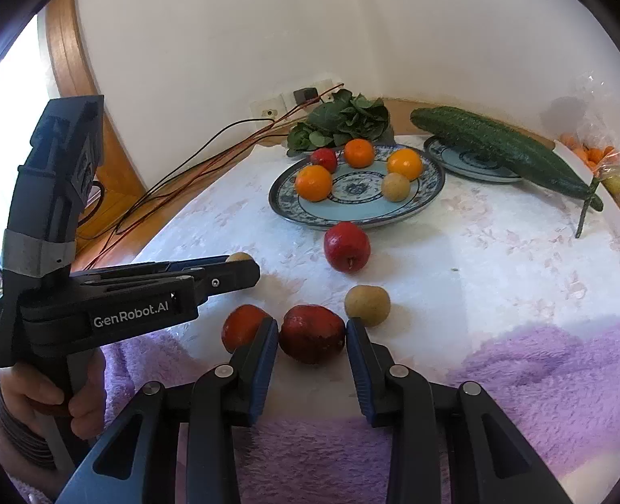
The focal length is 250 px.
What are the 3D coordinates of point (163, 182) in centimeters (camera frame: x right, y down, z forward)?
(-37.0, -17.8, 53.3)

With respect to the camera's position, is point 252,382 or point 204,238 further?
point 204,238

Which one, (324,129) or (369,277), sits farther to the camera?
(324,129)

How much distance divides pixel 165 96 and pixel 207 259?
20.93 inches

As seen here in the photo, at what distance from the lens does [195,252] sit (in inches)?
9.51

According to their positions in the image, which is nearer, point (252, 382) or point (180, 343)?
point (252, 382)

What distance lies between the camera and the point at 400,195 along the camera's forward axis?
19.4cm

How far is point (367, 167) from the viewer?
26.9 cm

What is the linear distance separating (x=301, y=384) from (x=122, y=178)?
24.68 inches

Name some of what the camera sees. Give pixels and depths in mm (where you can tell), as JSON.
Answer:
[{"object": "counter", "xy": [474, 265], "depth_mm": 140}, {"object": "dark red fruit", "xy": [312, 333], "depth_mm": 108}, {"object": "patterned plate", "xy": [426, 192]}]

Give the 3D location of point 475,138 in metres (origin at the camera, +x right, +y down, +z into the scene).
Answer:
(0.176, -0.124, 0.201)

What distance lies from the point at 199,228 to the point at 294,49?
56.1 centimetres

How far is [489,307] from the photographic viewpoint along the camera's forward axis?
0.116 metres

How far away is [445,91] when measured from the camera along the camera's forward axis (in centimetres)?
45.6

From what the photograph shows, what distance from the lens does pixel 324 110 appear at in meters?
0.302

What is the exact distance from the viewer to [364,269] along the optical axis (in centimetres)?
16.6

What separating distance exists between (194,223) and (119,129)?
42.3cm

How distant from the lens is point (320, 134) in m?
0.319
